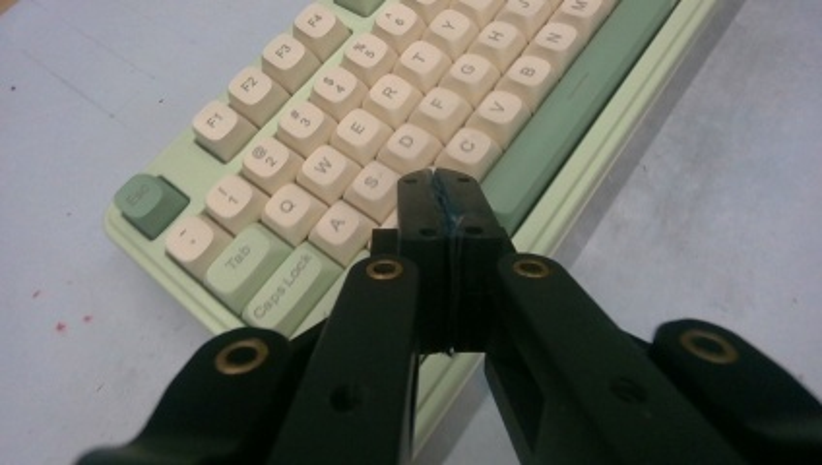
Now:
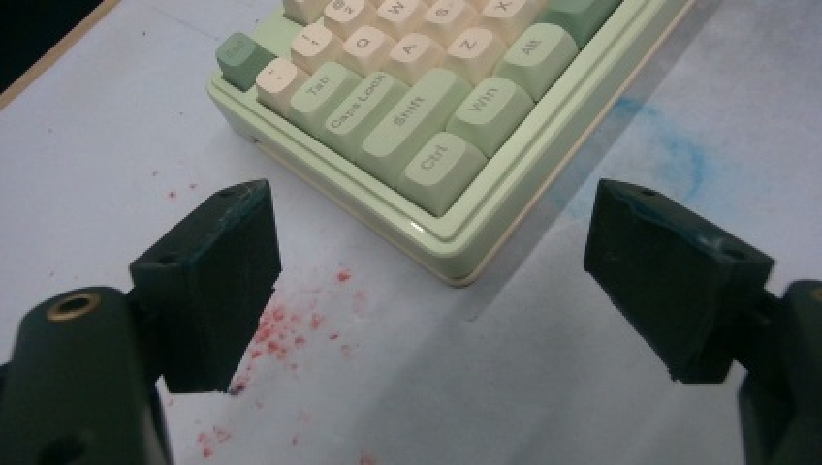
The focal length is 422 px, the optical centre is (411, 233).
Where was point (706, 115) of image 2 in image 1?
[614, 303]
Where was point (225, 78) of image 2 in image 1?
[126, 217]
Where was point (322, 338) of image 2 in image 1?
out of view
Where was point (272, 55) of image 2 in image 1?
[183, 196]
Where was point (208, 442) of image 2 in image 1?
out of view
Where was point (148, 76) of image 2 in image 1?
[22, 152]
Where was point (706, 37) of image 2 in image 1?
[615, 216]
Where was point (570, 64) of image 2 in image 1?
hidden
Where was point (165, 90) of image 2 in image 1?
[47, 177]
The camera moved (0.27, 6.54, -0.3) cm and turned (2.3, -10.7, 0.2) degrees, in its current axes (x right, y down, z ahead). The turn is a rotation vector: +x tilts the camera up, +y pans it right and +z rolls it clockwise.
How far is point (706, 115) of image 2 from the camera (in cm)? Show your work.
Same point in image 1: (614, 303)
Lens distortion: small
Without the rotation = (614, 303) rotated by (-2.3, 10.7, -0.2) degrees = (725, 329)
Disparity in y = 329 − 115 = 214 px
Pixels from centre = 329 − 233 = 96 px
Depth = (focal length × move down − pixels from centre × move ahead) ÷ disparity = (422 × 6.54 − 96 × (-0.3)) ÷ 214 = (2759.88 − (-28.8)) ÷ 214 = 2788.68 ÷ 214 = 13.0 cm
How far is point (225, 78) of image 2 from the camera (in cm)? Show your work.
Same point in image 1: (126, 217)
Lens distortion: small
Without the rotation = (126, 217) rotated by (-2.3, 10.7, -0.2) degrees = (229, 235)
Disparity in y = 235 − 78 = 157 px
Pixels from centre = 235 − 233 = 2 px
Depth = (focal length × move down − pixels from centre × move ahead) ÷ disparity = (422 × 6.54 − 2 × (-0.3)) ÷ 157 = (2759.88 − (-0.6)) ÷ 157 = 2760.48 ÷ 157 = 17.6 cm
